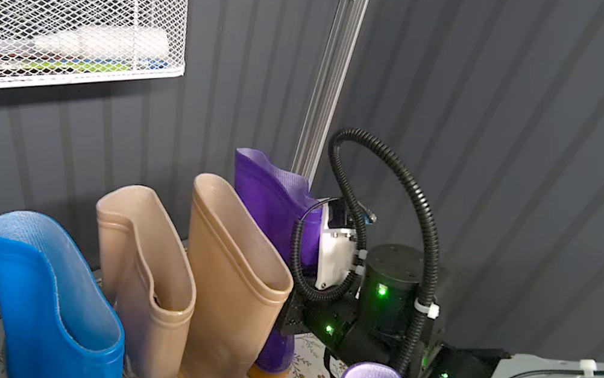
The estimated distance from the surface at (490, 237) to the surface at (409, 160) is 17.3 cm.
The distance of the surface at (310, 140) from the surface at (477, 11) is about 35.2 cm.
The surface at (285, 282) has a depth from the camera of 35.4 cm.
